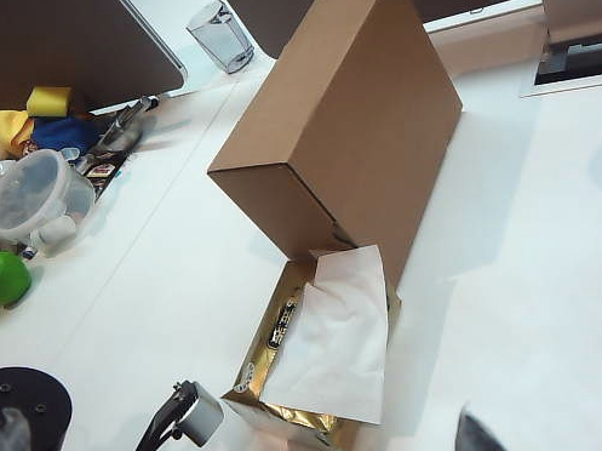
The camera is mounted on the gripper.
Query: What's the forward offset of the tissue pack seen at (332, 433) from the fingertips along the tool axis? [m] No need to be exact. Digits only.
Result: 0.18
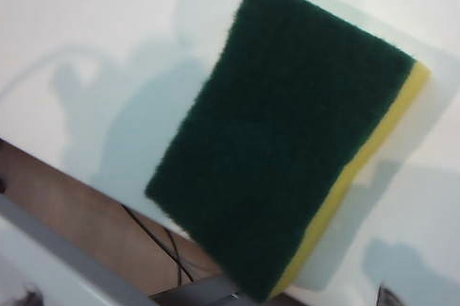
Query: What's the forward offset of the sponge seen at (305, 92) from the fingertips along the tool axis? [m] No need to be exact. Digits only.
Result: 0.07
